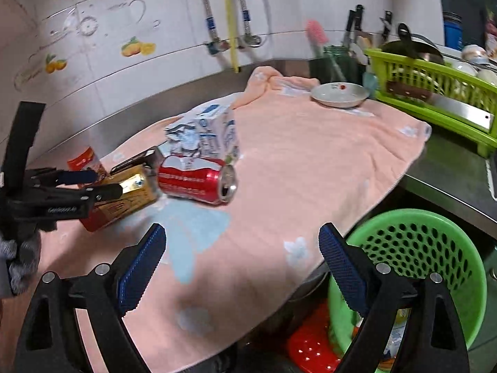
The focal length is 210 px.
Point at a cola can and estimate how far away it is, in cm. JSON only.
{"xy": [196, 178], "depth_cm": 28.1}
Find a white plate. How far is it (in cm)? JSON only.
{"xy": [332, 94], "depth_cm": 58.8}
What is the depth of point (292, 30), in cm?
63.4
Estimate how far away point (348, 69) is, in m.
0.622
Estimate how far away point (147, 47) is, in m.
0.493
